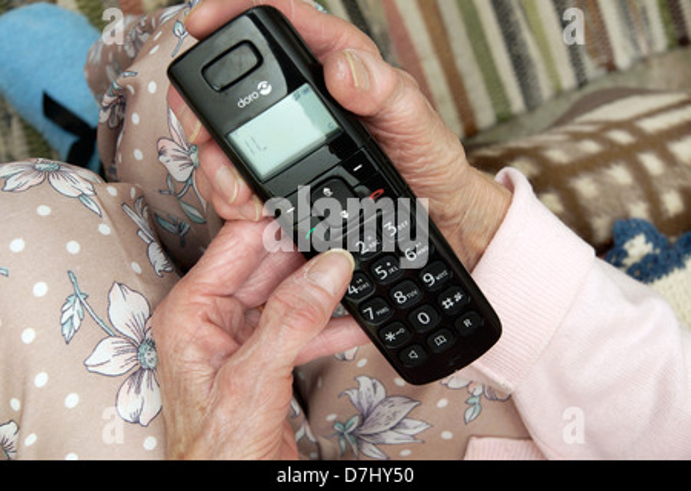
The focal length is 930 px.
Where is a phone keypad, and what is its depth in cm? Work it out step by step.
Position in the image: (393, 270)
Edges: (329, 172), (453, 361)
Apparent span = √((453 - 329)² + (361 - 172)²) = 226 px
Real span ≈ 8.8 cm
Distance from the camera = focal length · real span / apparent span = 930 · 8.8 / 226 = 36.2 cm
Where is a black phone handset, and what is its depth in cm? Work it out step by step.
Position in the image: (335, 194)
Edges: (212, 34), (470, 362)
Apparent span = √((470 - 212)² + (362 - 34)²) = 417 px
Real span ≈ 15.6 cm
Distance from the camera = focal length · real span / apparent span = 930 · 15.6 / 417 = 34.8 cm
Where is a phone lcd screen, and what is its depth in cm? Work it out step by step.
Position in the image: (284, 132)
Edges: (243, 157), (326, 108)
Apparent span = √((326 - 243)² + (157 - 108)²) = 96 px
Real span ≈ 3.5 cm
Distance from the camera = focal length · real span / apparent span = 930 · 3.5 / 96 = 33.9 cm
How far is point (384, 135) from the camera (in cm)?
35.9
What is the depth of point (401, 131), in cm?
35.3
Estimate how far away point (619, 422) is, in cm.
38.5
